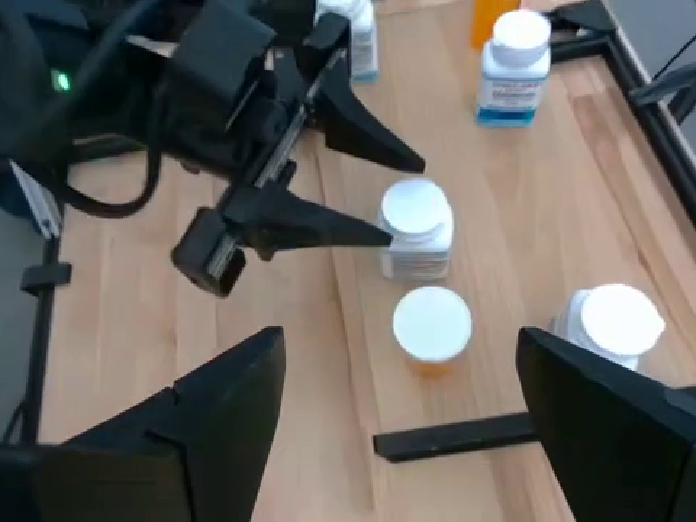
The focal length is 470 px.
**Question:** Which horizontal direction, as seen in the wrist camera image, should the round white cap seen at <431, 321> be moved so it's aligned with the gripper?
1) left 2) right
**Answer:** 1

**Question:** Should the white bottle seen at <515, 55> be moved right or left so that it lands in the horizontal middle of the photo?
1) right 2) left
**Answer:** 2

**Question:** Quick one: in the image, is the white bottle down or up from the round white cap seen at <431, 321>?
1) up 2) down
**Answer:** 1

